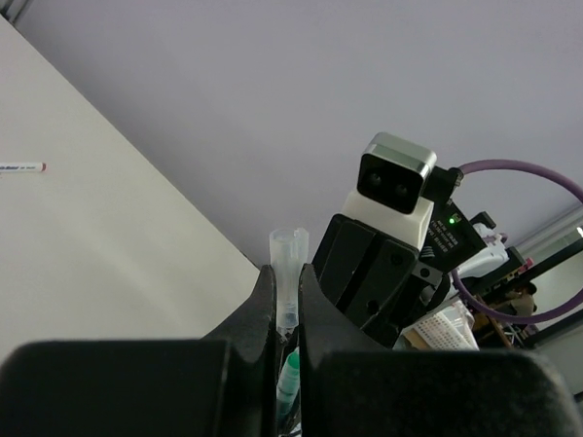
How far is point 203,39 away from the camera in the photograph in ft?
2.366

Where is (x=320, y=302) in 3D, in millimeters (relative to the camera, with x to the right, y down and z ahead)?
(8, 23, 104)

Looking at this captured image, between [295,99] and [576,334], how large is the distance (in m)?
4.508

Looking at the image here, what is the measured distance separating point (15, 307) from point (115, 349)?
44.0cm

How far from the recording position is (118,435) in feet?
0.098

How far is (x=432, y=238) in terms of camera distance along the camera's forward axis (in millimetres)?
300

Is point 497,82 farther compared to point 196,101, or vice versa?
point 196,101

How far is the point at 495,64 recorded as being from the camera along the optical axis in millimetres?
674

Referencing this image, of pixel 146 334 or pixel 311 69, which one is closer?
pixel 146 334

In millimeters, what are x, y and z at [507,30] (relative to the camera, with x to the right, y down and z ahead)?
(370, -322, 653)

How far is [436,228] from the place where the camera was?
0.983 feet

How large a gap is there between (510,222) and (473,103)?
25.5 cm

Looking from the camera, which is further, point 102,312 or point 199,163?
point 199,163

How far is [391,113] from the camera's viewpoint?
0.728 m

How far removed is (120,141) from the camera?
71.6 cm

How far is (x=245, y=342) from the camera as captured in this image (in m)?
0.077

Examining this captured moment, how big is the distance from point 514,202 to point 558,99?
0.656 feet
